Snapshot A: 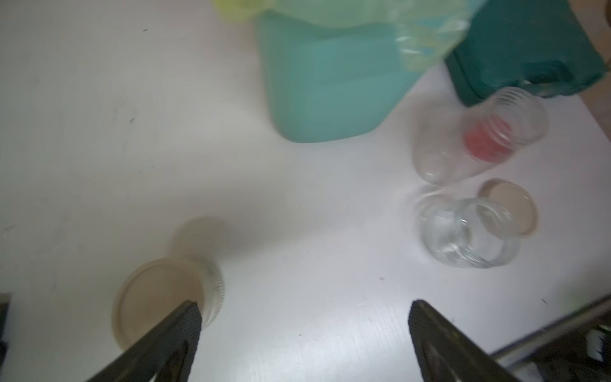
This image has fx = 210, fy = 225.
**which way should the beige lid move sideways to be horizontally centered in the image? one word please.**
Right

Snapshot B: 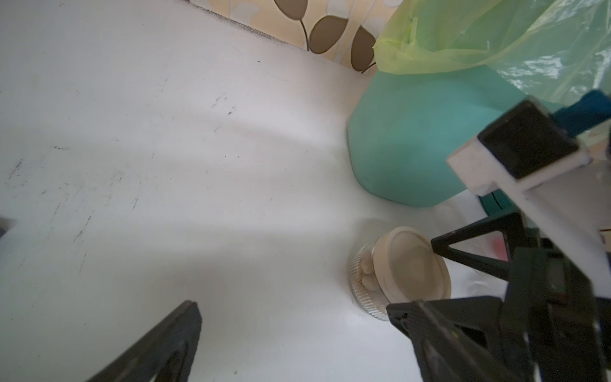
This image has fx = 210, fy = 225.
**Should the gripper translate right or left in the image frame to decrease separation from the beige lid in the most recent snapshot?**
Right

